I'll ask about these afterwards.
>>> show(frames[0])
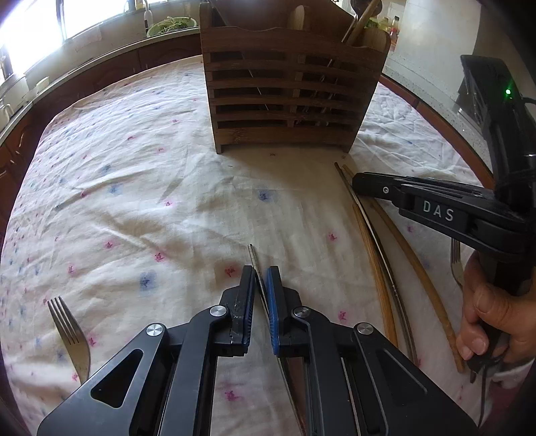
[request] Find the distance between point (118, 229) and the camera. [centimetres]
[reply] 13.7 centimeters
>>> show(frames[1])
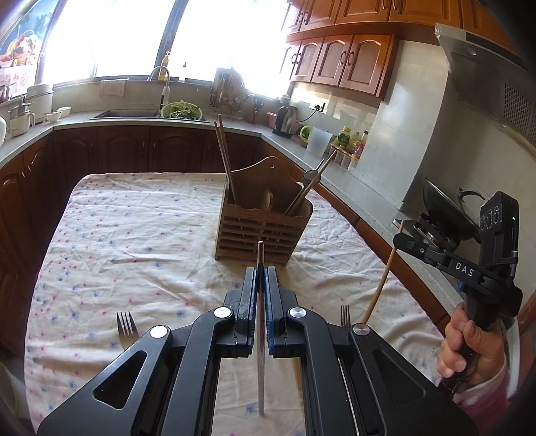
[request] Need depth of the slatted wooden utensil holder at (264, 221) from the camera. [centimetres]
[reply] 33.5 centimeters
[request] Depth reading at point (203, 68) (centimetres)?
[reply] 144.6 centimeters
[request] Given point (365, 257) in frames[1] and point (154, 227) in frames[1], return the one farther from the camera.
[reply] point (365, 257) in frames[1]
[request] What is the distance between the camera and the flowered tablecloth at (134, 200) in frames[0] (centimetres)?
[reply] 15.2 centimeters
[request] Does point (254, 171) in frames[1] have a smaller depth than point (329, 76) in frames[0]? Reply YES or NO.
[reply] NO
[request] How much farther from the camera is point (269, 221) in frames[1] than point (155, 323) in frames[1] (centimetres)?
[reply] 10.3 centimeters
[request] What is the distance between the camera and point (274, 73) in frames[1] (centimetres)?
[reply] 162.0 centimeters
